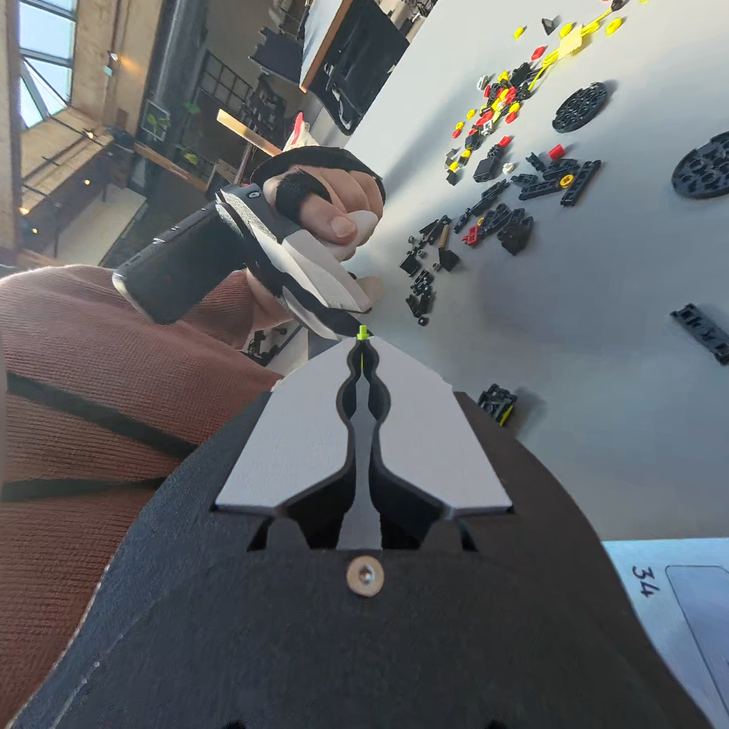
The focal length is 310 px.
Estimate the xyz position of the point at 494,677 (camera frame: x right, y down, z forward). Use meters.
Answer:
(0.017, 0.041, 0.040)

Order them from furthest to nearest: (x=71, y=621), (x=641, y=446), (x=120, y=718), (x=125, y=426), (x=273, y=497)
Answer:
(x=125, y=426) → (x=71, y=621) → (x=641, y=446) → (x=273, y=497) → (x=120, y=718)

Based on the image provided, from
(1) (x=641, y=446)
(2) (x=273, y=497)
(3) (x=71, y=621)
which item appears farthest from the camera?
(3) (x=71, y=621)

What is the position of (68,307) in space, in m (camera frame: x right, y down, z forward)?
(-0.286, -0.055, 0.296)

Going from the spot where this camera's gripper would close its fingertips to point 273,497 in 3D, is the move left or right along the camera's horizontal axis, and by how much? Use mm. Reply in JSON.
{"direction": "left", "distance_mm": 19}

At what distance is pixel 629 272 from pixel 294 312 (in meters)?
0.201

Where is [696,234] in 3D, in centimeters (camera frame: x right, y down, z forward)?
(15.7, -6.1, 14.4)

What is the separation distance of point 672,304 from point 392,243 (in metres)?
0.273

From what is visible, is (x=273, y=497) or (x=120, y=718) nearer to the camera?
(x=120, y=718)

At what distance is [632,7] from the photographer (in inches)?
8.29

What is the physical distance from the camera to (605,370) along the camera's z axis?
15.5 centimetres

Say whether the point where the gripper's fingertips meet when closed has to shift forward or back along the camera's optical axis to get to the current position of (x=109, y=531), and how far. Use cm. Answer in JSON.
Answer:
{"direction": "forward", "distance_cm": 8.1}

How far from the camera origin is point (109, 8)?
4637mm

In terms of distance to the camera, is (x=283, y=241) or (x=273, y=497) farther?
(x=283, y=241)

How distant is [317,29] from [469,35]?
1.900 meters

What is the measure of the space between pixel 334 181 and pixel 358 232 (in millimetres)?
66

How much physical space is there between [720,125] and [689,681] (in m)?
0.238

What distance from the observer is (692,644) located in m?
0.103

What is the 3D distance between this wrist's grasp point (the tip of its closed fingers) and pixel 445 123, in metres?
0.356

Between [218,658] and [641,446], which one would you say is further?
[641,446]

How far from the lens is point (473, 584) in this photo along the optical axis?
4.9 cm

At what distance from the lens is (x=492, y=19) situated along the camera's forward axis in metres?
0.348

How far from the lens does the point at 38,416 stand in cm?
23.6

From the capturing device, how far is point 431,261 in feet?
0.965

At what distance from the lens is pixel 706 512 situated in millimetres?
115

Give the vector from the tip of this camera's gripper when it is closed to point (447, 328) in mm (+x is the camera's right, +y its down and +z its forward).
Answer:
(68, -19, 107)

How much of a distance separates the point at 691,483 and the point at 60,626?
34.8cm
